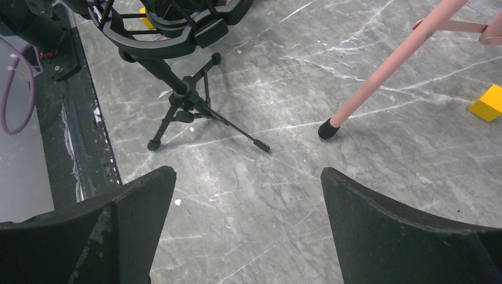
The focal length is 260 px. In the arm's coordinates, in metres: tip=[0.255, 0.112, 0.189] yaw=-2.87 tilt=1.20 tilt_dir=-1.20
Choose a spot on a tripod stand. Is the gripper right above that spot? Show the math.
Tripod stand: at (185, 100)
Where the gripper would land: (288, 201)
Error right in the image ≈ -0.105 m
Error up in the image ≈ 0.111 m
Image right, in the arm's axes = (cos(yaw), sin(yaw)) = (cos(-2.87), sin(-2.87)) = (-0.963, -0.268)
Image up, in the arm's axes = (-sin(yaw), cos(yaw)) = (0.268, -0.963)
Move = error right × image right + error up × image up = -0.105 × (-0.963, -0.268) + 0.111 × (0.268, -0.963) = (0.131, -0.079) m
Target = tip + move = (0.255, 0.112) + (0.131, -0.079) = (0.386, 0.033) m
Distance to move = √(0.131² + (-0.079)²) = 0.153 m
Lined up (within 0.02 m)? 0.153 ≥ 0.02, so no
